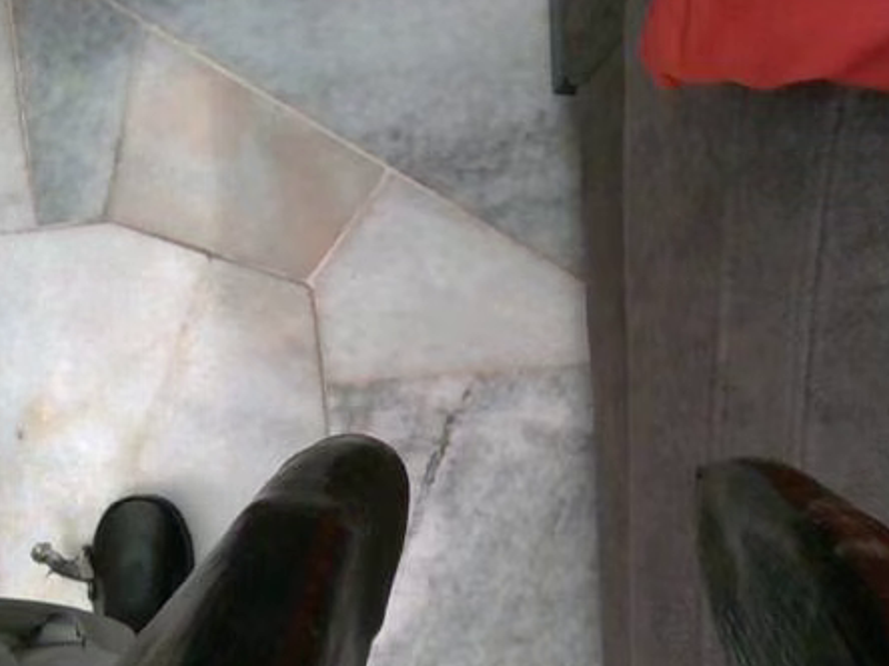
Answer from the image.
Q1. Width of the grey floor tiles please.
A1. 14.5 cm.

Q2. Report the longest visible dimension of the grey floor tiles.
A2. 21.0 cm.

